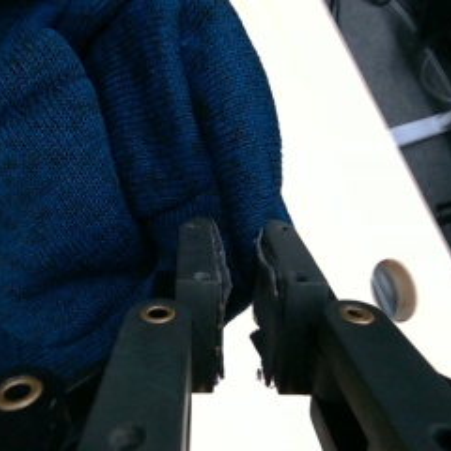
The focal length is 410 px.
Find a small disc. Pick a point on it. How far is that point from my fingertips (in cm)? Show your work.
Where the fingertips would meet: at (230, 256), depth ≈ 11.2 cm
Small disc: at (393, 288), depth ≈ 32.7 cm
Forward = object depth - fingertip depth = 32.7 - 11.2 = 21.5 cm
Right of the fingertips ≈ 14.9 cm
Down from the fingertips ≈ 4.2 cm
Distance = sqrt(forward^2 + right^2 + down^2) = sqrt(21.5^2 + 14.9^2 + 4.2^2) = 26.5 cm
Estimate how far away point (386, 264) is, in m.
0.330
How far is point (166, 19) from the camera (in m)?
0.133
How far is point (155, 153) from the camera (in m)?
0.129
